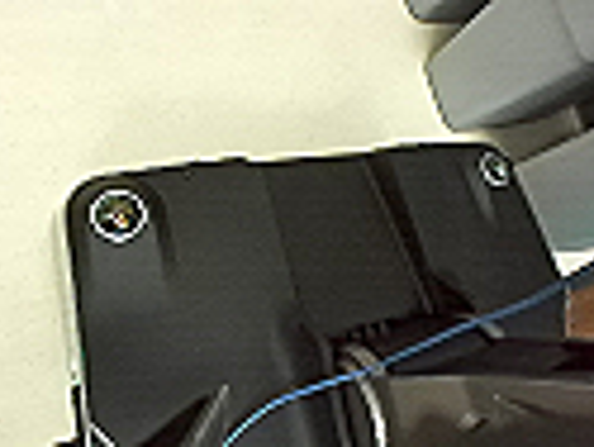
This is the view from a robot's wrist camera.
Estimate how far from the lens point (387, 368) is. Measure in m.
0.391 m
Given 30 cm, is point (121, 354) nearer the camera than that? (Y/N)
N
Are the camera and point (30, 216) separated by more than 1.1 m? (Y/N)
N
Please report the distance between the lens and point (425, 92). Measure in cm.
105.5 cm
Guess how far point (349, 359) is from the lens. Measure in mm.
414 mm
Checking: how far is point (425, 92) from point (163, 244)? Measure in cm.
82.4 cm
